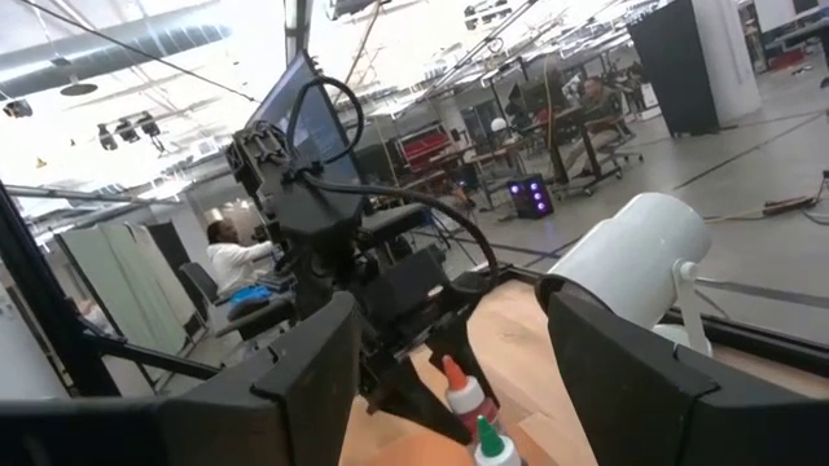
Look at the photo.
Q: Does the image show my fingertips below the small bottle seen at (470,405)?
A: no
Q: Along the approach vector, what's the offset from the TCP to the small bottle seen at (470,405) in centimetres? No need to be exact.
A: 15 cm
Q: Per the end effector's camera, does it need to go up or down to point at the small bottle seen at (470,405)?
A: down
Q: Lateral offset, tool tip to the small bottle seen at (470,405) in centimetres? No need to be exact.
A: right: 3 cm
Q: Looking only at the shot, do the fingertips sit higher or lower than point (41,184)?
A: lower
